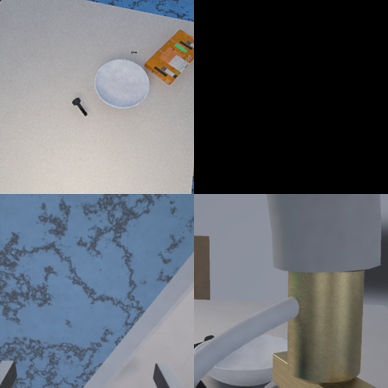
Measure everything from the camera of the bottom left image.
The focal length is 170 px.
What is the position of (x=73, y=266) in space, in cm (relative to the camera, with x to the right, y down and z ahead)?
(-13.8, -14.4, 103.3)

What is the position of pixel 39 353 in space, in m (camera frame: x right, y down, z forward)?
(-0.417, 0.449, 1.225)

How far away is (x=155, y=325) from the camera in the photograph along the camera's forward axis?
0.444ft

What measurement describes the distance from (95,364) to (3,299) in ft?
2.56

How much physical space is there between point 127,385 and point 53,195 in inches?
39.05

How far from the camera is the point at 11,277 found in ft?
3.42

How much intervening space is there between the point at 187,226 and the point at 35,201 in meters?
0.84

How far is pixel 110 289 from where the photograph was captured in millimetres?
1086

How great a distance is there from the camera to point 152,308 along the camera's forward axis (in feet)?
0.50

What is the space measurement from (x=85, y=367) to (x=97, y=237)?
3.003 ft

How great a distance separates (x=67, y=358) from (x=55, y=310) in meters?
0.39

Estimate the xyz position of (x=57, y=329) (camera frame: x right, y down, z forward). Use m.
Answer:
(-0.267, 0.263, 1.167)

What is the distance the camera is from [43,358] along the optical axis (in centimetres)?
123.8

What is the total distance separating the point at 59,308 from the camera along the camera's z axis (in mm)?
1115

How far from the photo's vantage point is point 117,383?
14.9 centimetres

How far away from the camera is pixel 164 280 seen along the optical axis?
1077 mm

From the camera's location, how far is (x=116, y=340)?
1.21 m
